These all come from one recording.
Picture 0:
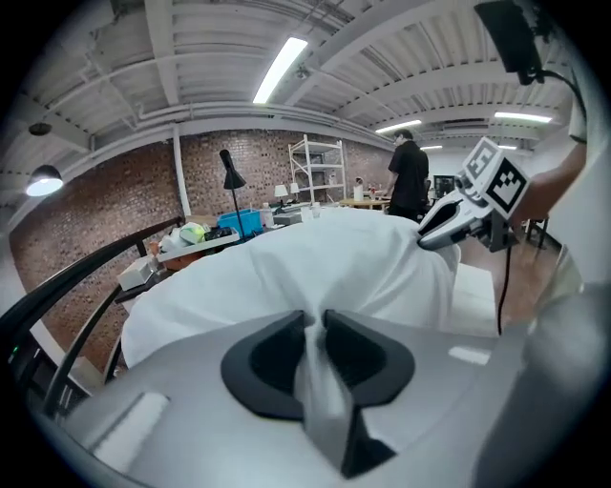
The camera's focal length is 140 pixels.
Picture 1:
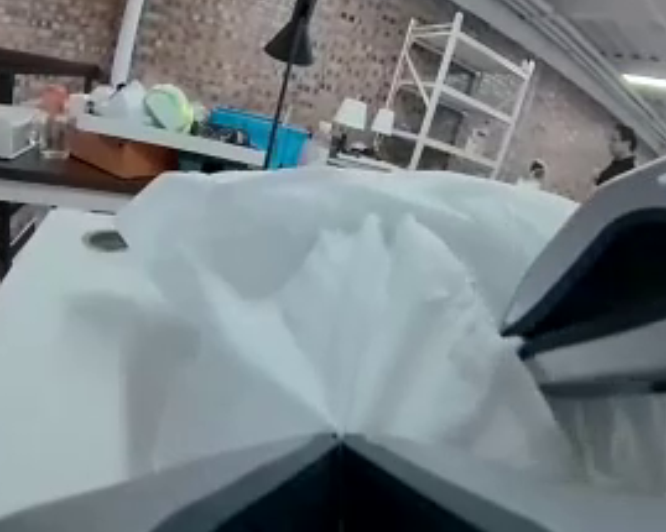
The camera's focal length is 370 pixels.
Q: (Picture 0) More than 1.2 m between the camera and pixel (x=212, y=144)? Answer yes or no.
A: yes
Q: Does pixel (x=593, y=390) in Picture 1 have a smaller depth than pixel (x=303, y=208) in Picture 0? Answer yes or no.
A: yes
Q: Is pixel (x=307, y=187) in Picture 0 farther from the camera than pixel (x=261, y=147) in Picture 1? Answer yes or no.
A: yes
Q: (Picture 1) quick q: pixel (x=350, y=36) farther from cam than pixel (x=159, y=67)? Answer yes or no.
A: yes
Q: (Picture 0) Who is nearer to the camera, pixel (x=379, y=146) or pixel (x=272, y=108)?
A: pixel (x=272, y=108)
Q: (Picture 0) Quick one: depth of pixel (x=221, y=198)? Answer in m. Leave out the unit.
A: 2.33
